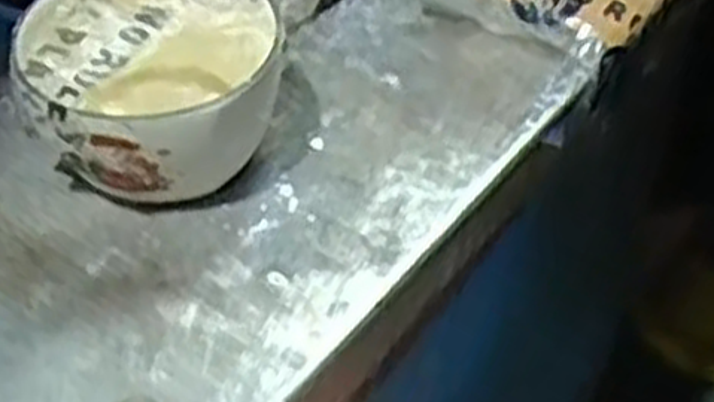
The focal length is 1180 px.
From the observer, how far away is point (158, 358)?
0.435 m

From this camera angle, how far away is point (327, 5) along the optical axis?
0.589 meters

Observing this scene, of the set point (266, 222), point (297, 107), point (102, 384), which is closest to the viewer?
point (102, 384)

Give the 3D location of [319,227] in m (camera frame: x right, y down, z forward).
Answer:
(-0.015, 0.011, 0.480)

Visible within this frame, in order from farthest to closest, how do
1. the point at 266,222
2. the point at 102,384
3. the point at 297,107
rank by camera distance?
the point at 297,107 > the point at 266,222 > the point at 102,384

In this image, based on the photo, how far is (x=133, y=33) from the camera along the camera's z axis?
0.480 meters

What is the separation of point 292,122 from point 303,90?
2.5 centimetres

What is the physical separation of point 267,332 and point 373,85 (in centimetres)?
15.0

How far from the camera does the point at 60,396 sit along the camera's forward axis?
423mm

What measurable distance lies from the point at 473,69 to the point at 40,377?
0.801 feet

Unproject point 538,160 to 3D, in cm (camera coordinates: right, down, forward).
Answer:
(8.1, -1.8, 52.7)

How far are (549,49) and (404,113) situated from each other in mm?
82

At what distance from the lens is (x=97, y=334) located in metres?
0.442

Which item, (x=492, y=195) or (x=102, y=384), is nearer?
(x=102, y=384)

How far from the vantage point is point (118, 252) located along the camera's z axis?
473 mm

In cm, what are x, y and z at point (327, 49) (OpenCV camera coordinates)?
(-1.4, -7.2, 56.4)

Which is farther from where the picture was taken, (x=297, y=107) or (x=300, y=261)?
(x=297, y=107)

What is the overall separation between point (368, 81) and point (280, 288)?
13.0cm

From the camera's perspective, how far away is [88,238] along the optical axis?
1.569 feet

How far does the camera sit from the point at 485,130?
1.712 feet

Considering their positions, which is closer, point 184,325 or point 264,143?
point 184,325

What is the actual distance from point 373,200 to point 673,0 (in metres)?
0.217

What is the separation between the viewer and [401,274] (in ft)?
1.512
